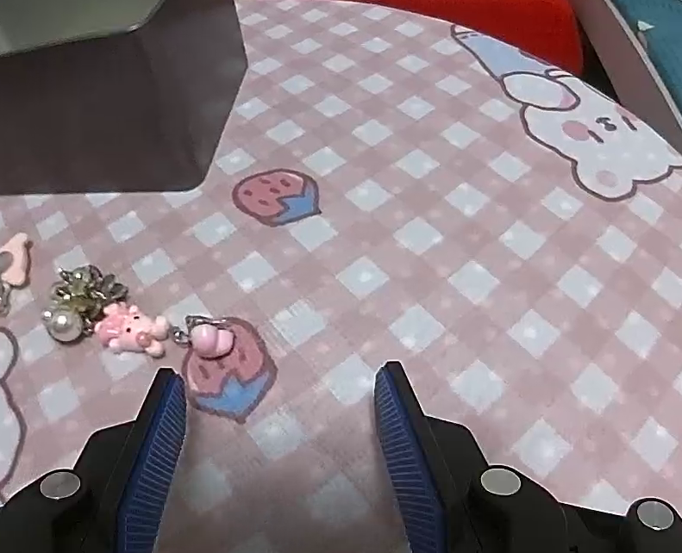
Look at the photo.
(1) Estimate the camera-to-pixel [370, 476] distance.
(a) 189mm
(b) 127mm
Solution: (b)
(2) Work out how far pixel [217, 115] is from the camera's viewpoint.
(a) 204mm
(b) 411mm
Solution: (a)
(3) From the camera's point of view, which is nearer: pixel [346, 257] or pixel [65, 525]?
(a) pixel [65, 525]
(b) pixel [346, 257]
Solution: (a)
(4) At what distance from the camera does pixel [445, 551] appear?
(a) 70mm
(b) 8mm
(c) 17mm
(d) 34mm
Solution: (a)
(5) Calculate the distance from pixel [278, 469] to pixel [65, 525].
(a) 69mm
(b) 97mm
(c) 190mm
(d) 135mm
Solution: (a)
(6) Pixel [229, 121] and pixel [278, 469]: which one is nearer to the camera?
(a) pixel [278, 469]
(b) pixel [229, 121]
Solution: (a)
